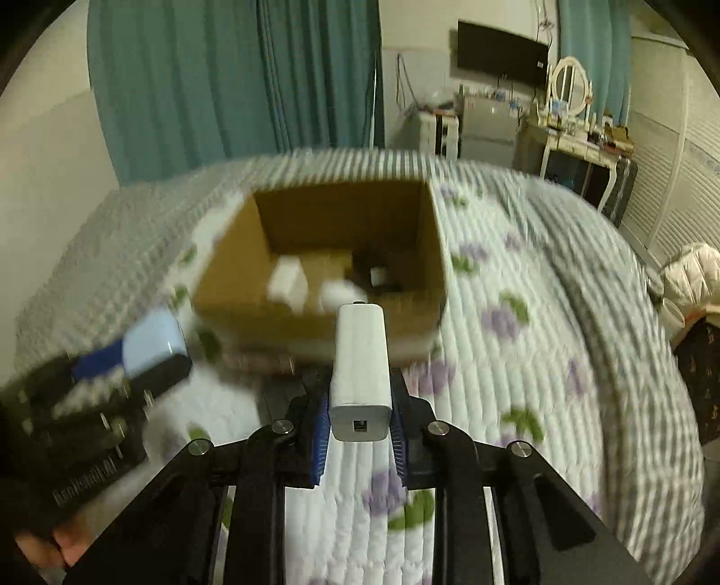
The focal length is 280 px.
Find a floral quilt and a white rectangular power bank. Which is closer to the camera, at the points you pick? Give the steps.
Floral quilt: at (517, 360), depth ≈ 24.4 cm
White rectangular power bank: at (361, 360), depth ≈ 10.6 cm
Comparison: 10.6 < 24.4
Closer: white rectangular power bank
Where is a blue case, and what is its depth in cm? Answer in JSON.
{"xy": [153, 344], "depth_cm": 11.9}
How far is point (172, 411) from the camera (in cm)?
23.2
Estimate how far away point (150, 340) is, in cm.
12.1
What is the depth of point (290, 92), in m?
1.73
